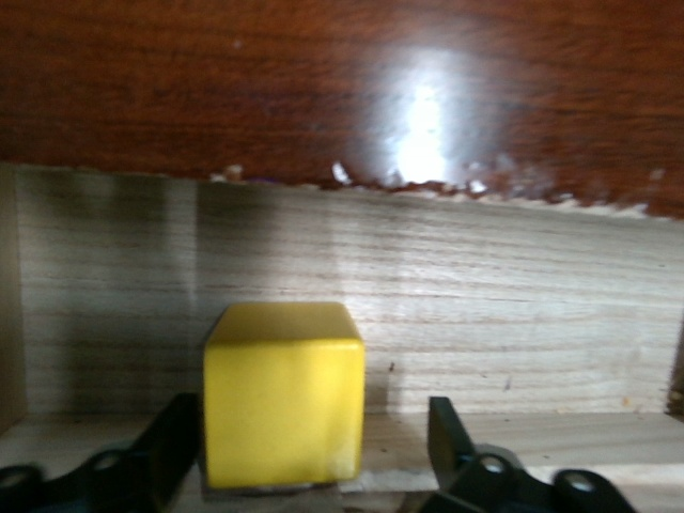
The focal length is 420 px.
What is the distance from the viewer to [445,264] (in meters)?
0.18

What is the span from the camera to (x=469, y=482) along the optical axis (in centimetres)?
9.9

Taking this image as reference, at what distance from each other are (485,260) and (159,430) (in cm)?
14.1

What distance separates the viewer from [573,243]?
0.19 m

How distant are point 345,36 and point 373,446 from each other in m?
0.14

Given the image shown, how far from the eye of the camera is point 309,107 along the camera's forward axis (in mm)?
80

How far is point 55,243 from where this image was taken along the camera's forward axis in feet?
0.52

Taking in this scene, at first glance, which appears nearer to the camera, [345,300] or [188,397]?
[188,397]

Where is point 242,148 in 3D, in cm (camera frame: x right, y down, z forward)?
(-2.0, -2.1, 8.0)

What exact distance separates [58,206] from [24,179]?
0.60 inches

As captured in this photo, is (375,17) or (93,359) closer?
(375,17)

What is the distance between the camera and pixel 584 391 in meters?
0.20

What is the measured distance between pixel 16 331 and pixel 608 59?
0.21 m

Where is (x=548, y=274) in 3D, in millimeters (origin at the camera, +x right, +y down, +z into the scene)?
(93, 7, 187)

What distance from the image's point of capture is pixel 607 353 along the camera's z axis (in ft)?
0.65

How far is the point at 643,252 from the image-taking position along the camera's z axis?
0.632 ft

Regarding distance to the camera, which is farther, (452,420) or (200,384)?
(200,384)

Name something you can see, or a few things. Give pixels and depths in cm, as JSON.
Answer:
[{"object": "yellow block", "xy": [283, 394], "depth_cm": 12.4}]
